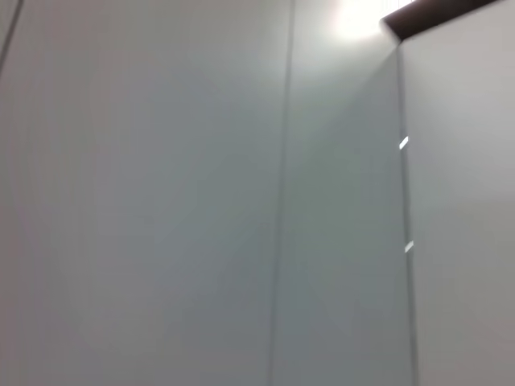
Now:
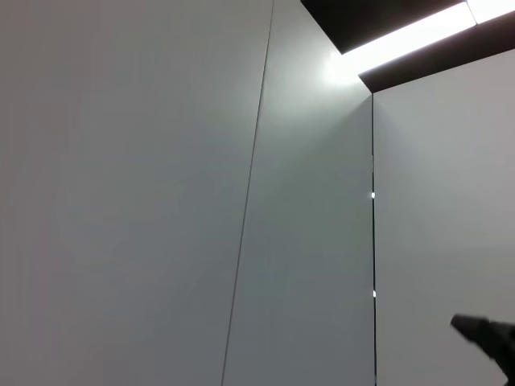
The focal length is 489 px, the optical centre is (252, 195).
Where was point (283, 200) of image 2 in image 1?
[316, 163]
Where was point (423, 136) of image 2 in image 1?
[453, 84]
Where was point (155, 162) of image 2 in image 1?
[194, 140]
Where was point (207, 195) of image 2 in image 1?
[244, 167]
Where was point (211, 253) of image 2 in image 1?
[252, 221]
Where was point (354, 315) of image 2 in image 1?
[392, 267]
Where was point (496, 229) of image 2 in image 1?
out of view
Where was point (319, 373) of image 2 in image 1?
[362, 323]
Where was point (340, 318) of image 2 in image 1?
[378, 271]
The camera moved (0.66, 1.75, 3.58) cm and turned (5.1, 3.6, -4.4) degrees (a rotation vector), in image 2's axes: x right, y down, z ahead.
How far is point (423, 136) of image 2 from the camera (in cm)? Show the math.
Same point in image 1: (453, 84)
Lens distortion: small
Without the rotation = (453, 84) rotated by (-5.1, -3.6, 4.4) degrees = (421, 145)
Parallax in y = 145 - 136 = 9 px, too small to triangulate
Estimated depth ≈ 107.5 cm
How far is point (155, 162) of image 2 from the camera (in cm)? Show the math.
Same point in image 1: (194, 140)
Lens distortion: small
Without the rotation = (194, 140) rotated by (-5.1, -3.6, 4.4) degrees = (166, 178)
Parallax in y = 178 - 162 = 16 px
Pixels from centre = 178 - 195 = -17 px
Depth = (focal length * move down - pixels from centre * move ahead) / parallax = (489 * 1.75 - (-17) * 3.58) / 16 = (855.75 - (-60.86)) / 16 = 916.61 / 16 = 57.3 cm
